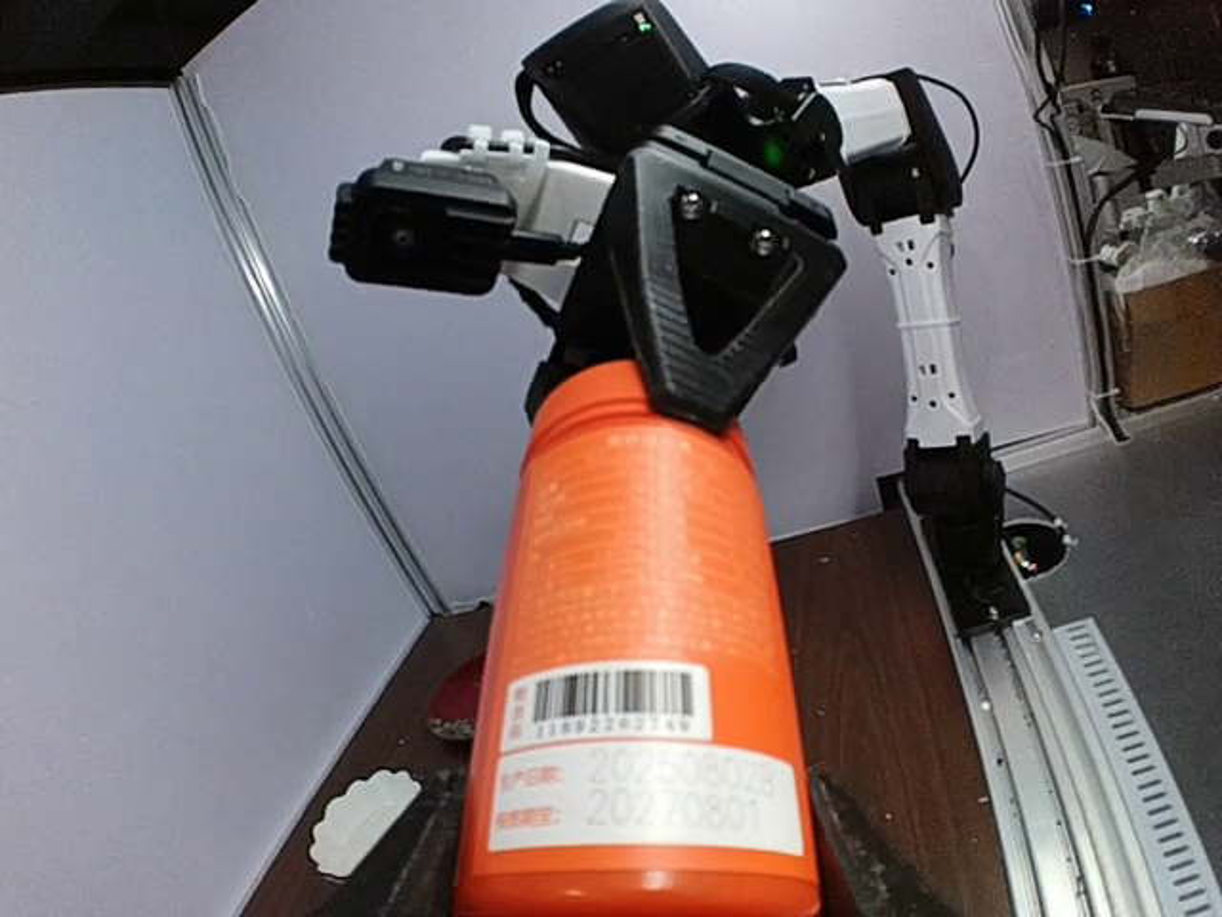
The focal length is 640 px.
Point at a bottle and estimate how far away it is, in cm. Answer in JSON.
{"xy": [638, 768], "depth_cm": 7.1}
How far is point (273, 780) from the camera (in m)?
0.630
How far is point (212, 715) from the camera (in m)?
0.591
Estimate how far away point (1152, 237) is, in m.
0.553
